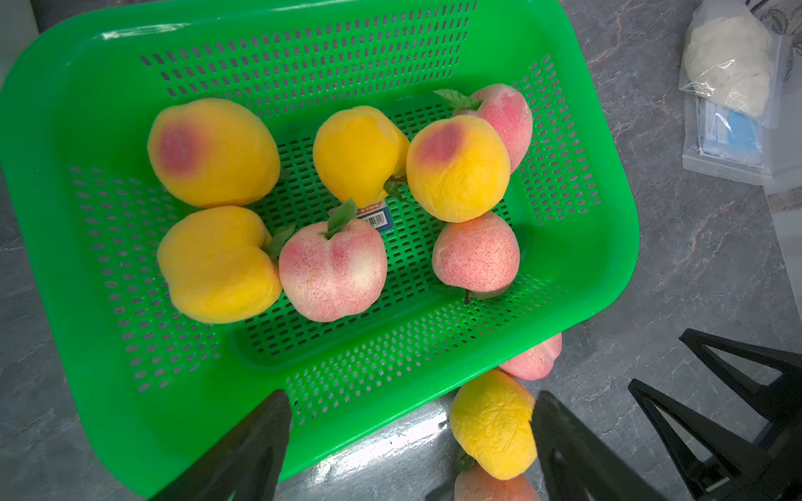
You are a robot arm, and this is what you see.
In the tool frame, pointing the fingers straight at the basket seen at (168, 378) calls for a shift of 15 cm to the left and 6 cm down.
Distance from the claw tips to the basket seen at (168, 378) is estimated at 17 cm.
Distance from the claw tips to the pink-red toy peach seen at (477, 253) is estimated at 14 cm.
